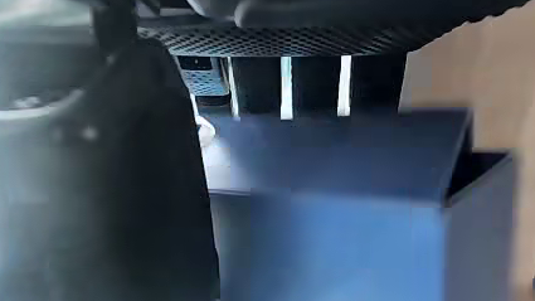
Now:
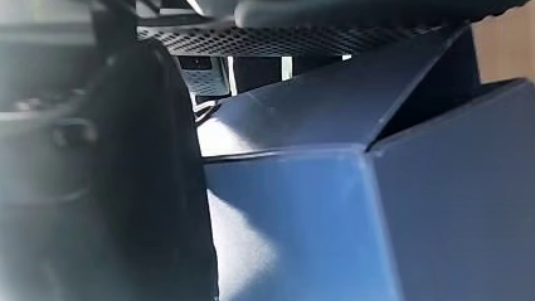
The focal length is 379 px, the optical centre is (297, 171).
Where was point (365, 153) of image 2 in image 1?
moved
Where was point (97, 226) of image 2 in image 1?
on the gripper
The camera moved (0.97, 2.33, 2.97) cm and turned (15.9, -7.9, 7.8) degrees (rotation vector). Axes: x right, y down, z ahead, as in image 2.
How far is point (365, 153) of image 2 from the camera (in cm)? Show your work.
Match in image 1: it moved, so can't triangulate
Depth: about 5.4 cm
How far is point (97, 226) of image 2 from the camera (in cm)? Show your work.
Match in image 1: it moves with the camera, so can't triangulate
Depth: about 4.6 cm
